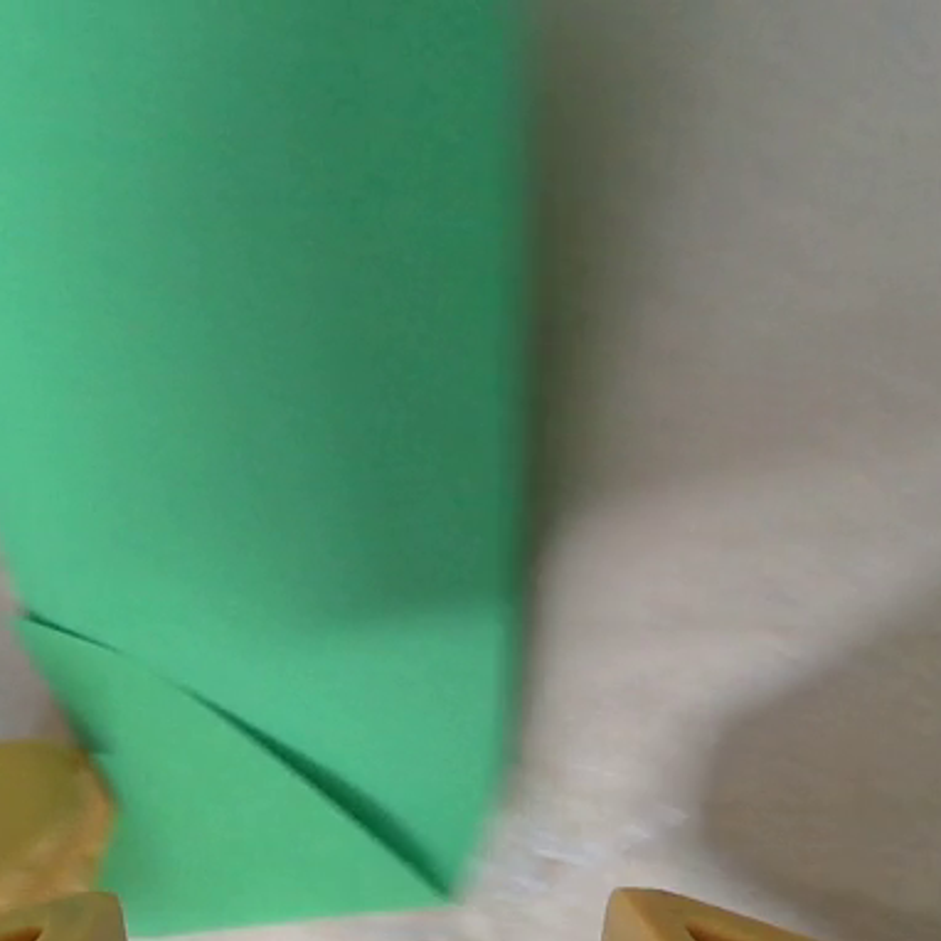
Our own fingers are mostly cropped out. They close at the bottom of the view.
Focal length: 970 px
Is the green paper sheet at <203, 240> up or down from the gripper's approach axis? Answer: up
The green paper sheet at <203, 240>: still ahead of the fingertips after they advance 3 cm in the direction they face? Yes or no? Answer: yes
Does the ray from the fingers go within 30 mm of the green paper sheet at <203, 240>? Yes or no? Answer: no
